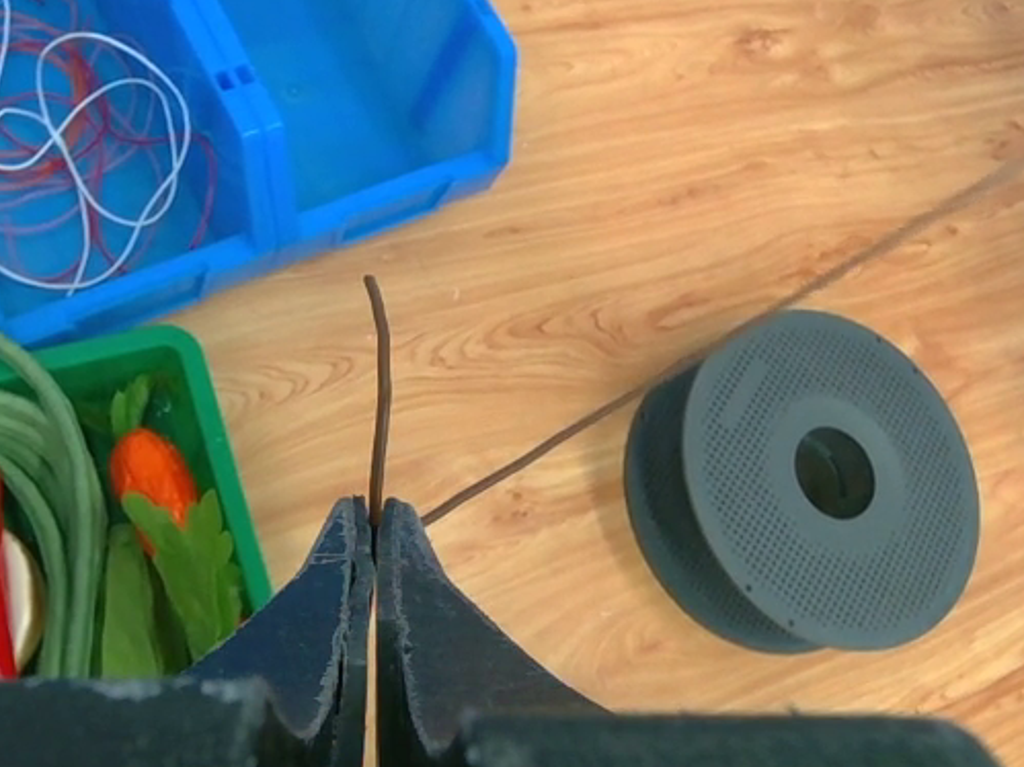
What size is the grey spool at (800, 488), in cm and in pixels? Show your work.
Real size ≈ 18.8 cm
Edges: (717, 351), (896, 645)
Size in the image = sqrt((896 - 717)^2 + (645 - 351)^2) = 344 px
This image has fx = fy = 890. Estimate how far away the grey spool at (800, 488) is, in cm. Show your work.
Depth = focal length * real size / size in the image = 890 * 18.8 / 344 = 48.6 cm
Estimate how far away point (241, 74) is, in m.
0.428
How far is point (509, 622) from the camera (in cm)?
50.0
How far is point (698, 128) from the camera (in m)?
0.638
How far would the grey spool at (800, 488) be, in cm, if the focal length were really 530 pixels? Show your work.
Depth = focal length * real size / size in the image = 530 * 18.8 / 344 = 29.0 cm
